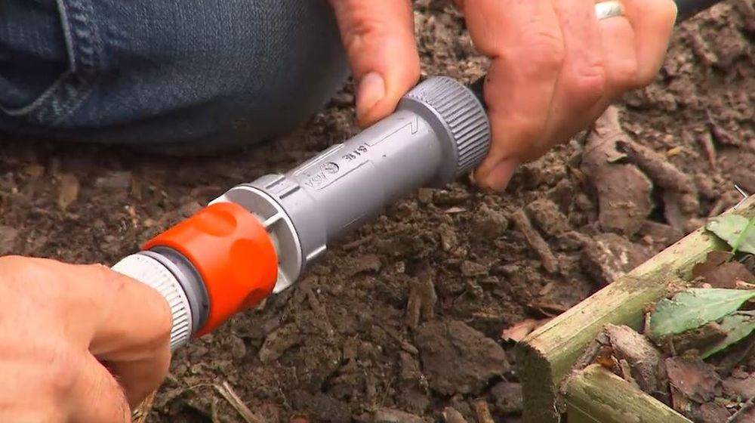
Between the small stone in soil near (458, 357) and the orange hose connector, what's closest to the camera?
Answer:
the orange hose connector
Depth check: which is nearer the camera, the ribbed gray cap or the white plastic nozzle?
Answer:
the white plastic nozzle
What's the z-distance of pixel (128, 306) from the camera? In centimetres, please.
Answer:
41.0 centimetres
Depth estimate for pixel (292, 107), please. In centimetres, please.
Answer:
65.2 centimetres
what depth is pixel (665, 304) at
In centimetres, please.
Answer:
47.3 centimetres
Please report the distance between the lens and pixel (3, 176). In centimetres, please.
Answer:
62.4 centimetres
Work out how far the orange hose connector near (225, 258) is from the white plastic nozzle near (164, 288). In centimetres, please.
Answer:
2.3 centimetres
